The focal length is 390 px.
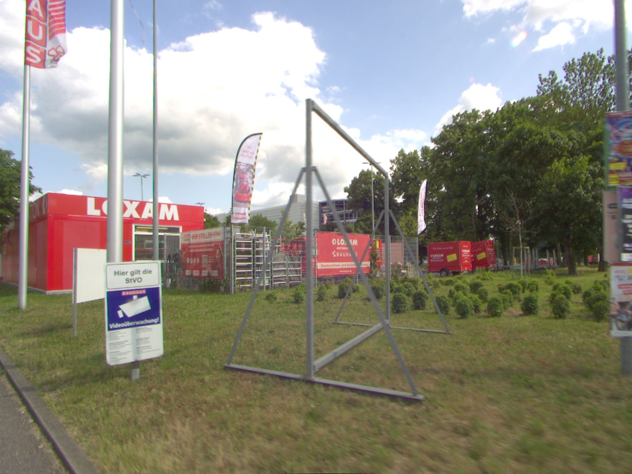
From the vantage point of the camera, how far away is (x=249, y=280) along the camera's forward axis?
13558 mm

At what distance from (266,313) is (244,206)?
15.0 feet

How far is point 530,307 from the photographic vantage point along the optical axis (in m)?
8.77

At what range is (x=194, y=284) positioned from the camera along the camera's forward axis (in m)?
15.1

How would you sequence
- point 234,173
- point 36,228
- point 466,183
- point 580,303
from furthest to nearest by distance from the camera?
point 466,183 > point 36,228 > point 234,173 > point 580,303

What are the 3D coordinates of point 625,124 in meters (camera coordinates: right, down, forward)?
(3.61, -1.27, 4.43)

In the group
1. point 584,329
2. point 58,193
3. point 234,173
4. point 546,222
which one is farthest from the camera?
point 546,222

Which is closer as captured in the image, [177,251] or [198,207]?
[177,251]

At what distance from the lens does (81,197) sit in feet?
49.7

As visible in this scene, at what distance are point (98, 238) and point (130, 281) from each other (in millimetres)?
12732

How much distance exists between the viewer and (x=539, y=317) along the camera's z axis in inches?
338

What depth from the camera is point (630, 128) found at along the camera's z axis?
14.5 ft

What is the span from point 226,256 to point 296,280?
3.28m

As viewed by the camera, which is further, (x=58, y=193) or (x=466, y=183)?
(x=466, y=183)

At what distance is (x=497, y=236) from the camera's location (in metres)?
54.4

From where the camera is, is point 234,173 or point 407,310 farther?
point 234,173

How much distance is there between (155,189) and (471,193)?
4486 cm

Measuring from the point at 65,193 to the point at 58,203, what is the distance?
428 mm

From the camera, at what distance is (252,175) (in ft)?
44.5

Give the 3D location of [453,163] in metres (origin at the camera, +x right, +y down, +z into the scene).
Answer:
(20.41, -10.48, 57.01)

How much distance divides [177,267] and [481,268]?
19530 millimetres

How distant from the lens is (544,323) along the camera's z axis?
7.63 meters

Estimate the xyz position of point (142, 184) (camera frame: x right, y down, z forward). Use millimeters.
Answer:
(-22765, -6609, 52004)
